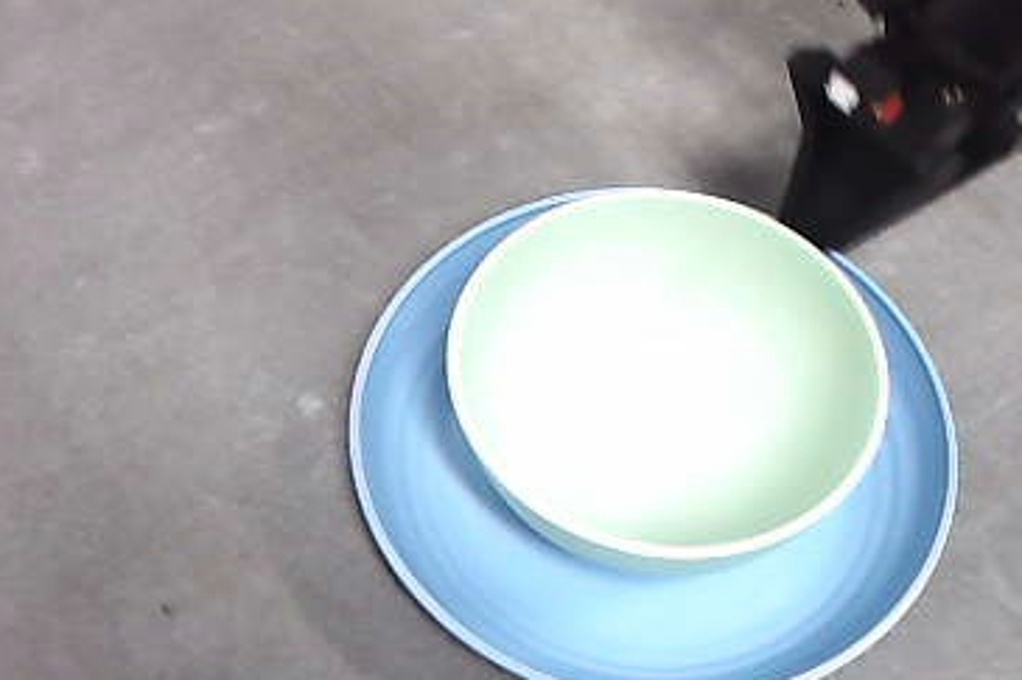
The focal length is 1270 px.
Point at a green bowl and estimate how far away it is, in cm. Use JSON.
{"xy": [667, 370], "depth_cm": 43.9}
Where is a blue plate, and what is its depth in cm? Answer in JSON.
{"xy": [743, 631], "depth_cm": 40.2}
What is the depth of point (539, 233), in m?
0.415
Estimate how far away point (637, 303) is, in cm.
43.9
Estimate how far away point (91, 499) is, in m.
0.415
